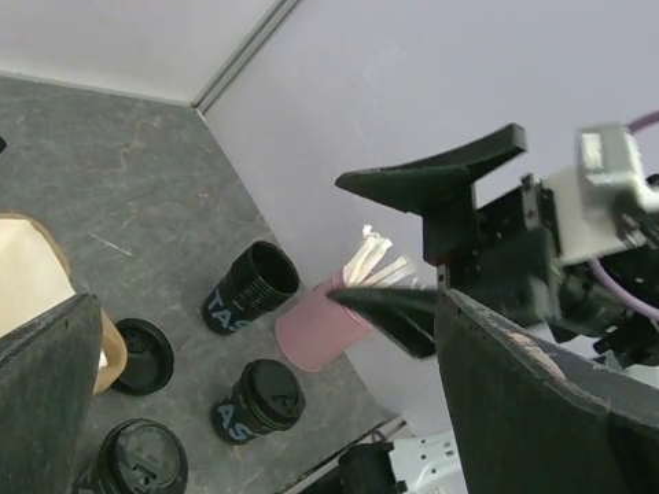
Q: Order the spot at pixel (224, 33) and the spot at pixel (40, 286) by distance to the camera: which is closest?
A: The spot at pixel (40, 286), I think.
Q: Order the spot at pixel (654, 217) and the spot at pixel (592, 468) by distance to the camera: which is closest?
A: The spot at pixel (592, 468), I think.
Q: Say the depth of the spot at pixel (412, 135).
A: It's 100.6 centimeters away.
Q: Compute the depth of the spot at pixel (359, 48) in camera coordinates.
A: Approximately 104.4 centimeters.
Q: What's the z-distance of the spot at pixel (386, 420) from the camera?
A: The depth is 102.4 centimeters.
